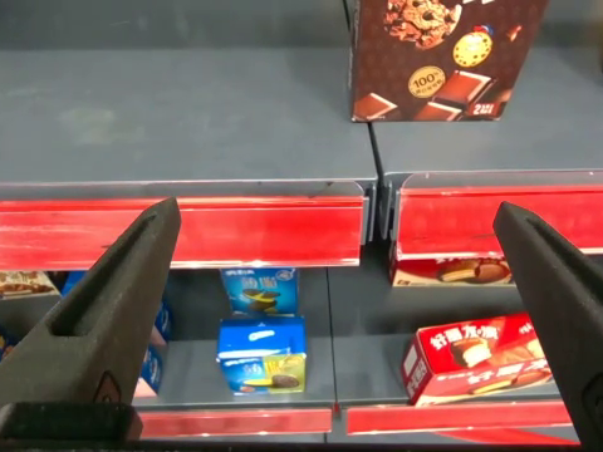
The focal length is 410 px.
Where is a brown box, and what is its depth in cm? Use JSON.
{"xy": [440, 49], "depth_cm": 21.0}
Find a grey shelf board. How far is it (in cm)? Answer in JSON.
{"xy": [127, 96], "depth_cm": 26.4}
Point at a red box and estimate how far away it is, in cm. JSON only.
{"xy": [472, 358], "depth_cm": 47.8}
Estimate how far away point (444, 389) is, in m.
0.503
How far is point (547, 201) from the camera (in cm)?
22.2
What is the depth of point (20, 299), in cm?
61.4
